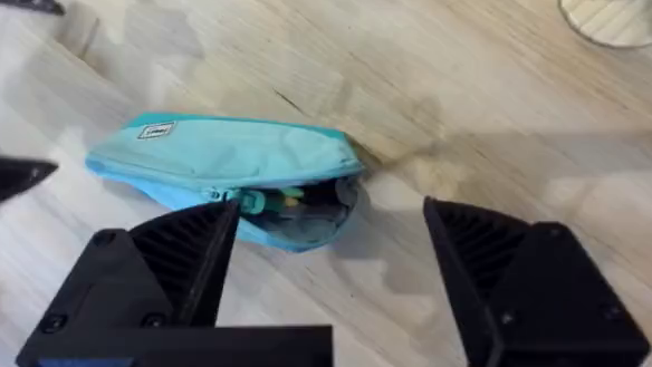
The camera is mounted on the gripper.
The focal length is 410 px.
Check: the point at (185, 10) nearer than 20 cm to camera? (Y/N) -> N
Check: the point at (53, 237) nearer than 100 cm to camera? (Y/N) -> Y
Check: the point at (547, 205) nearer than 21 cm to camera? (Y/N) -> N
